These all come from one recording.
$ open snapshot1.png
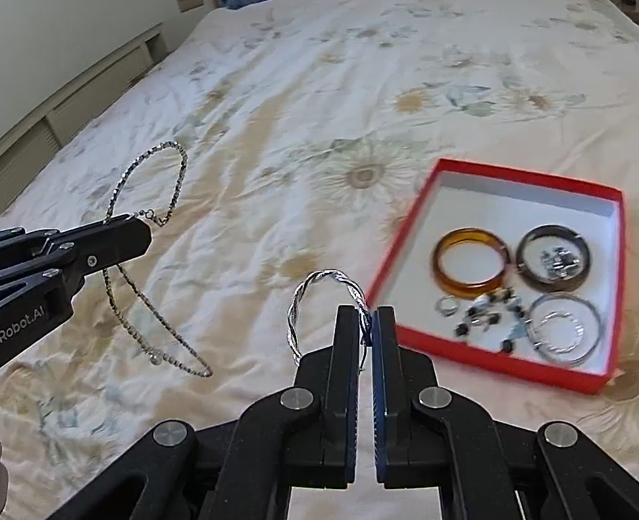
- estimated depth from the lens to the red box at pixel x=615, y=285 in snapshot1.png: 10.9 inches
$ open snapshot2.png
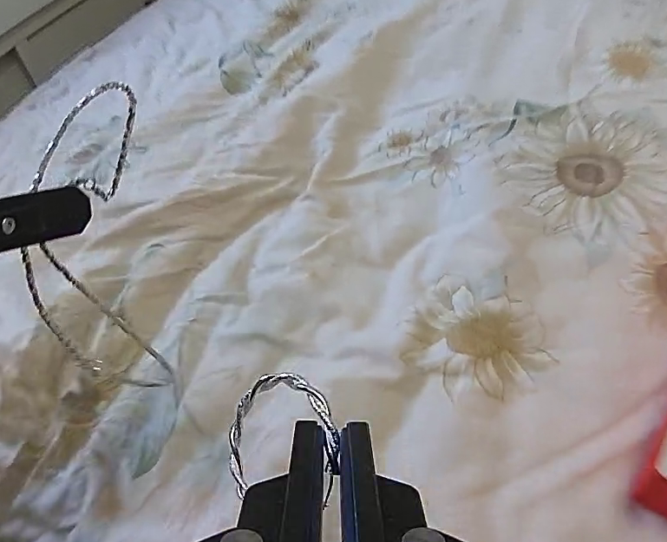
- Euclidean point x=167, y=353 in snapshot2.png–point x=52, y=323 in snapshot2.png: 3.9 inches
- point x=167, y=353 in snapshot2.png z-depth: 13.4 inches
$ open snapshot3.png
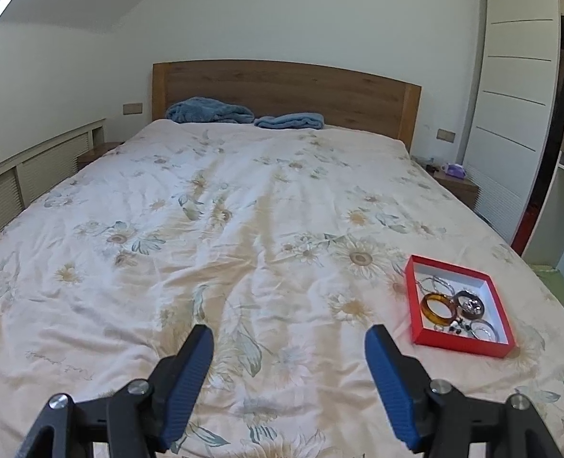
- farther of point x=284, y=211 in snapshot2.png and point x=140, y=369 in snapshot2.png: point x=284, y=211 in snapshot2.png
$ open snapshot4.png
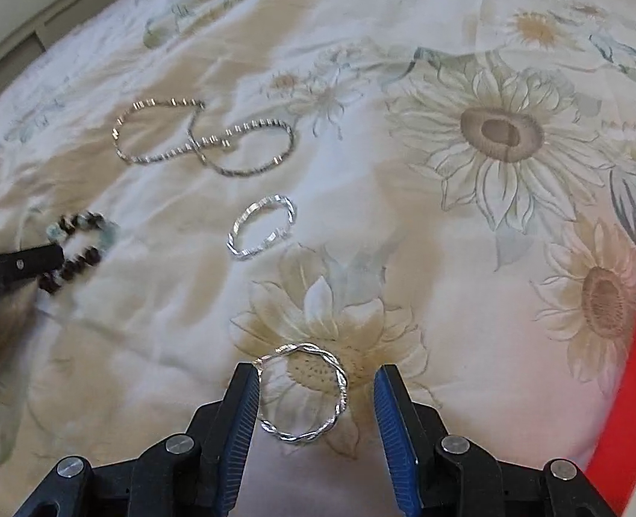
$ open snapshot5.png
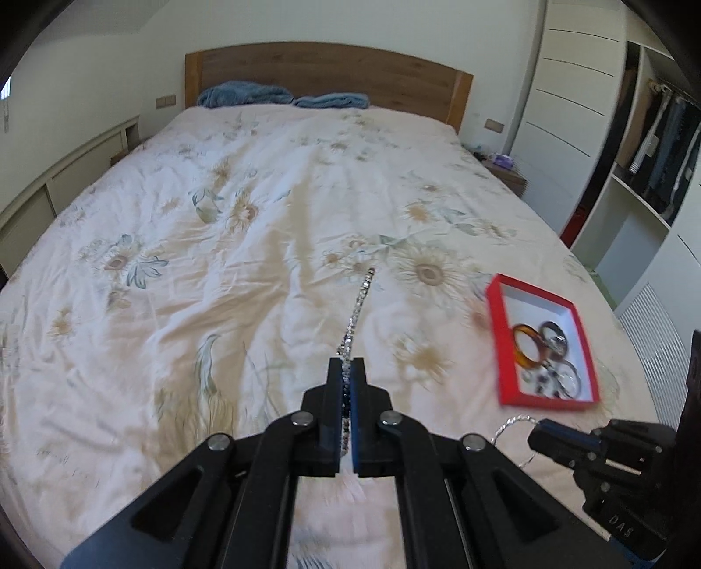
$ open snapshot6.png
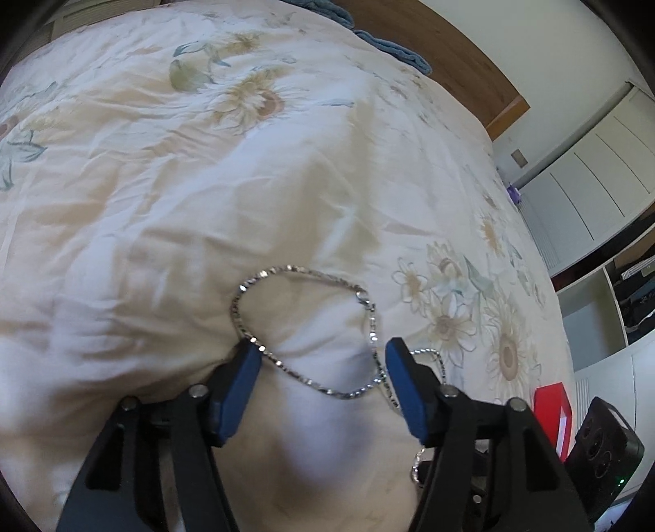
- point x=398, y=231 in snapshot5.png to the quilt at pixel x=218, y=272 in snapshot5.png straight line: 12.7 inches
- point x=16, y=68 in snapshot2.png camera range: 55.9 inches
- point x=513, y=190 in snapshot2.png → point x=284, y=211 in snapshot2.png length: 6.7 inches
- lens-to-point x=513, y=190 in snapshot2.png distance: 13.6 inches
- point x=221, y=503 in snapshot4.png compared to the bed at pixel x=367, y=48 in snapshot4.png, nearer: point x=221, y=503 in snapshot4.png
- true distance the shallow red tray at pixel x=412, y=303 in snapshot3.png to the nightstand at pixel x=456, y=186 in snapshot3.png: 66.1 inches
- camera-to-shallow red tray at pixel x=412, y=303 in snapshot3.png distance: 18.2 inches
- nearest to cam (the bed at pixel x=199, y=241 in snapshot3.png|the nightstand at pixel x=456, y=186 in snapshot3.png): the bed
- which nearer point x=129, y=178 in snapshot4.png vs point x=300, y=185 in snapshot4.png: point x=300, y=185 in snapshot4.png
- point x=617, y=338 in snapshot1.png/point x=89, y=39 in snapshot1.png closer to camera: point x=617, y=338 in snapshot1.png
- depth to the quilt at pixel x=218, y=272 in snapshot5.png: 13.7 inches
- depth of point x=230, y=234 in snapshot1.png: 20.0 inches
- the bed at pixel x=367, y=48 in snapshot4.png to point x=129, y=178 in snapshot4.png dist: 7.9 inches
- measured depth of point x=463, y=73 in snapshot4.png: 8.7 inches
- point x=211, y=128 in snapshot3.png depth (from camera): 59.3 inches
